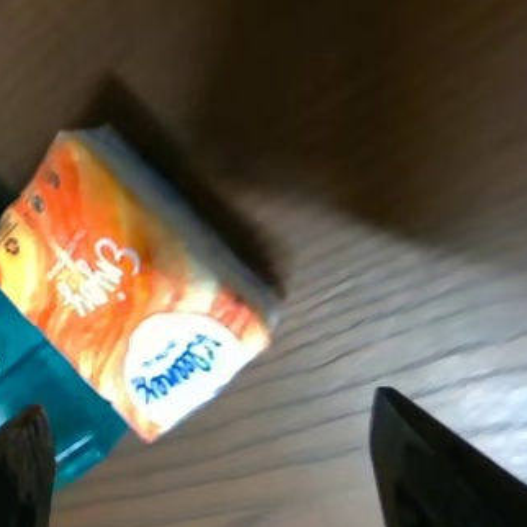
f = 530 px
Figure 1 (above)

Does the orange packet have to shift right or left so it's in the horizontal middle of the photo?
right

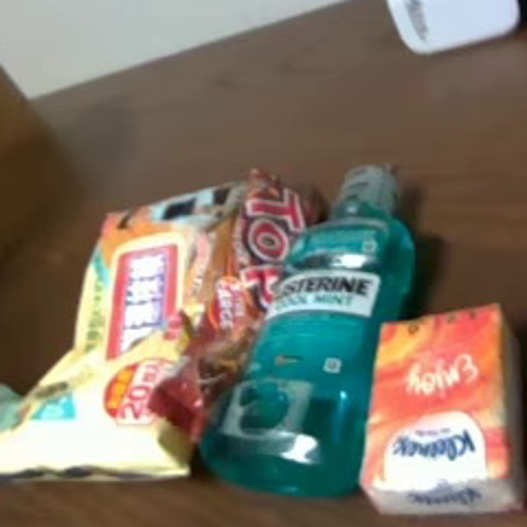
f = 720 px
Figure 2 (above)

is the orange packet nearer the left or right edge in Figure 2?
right

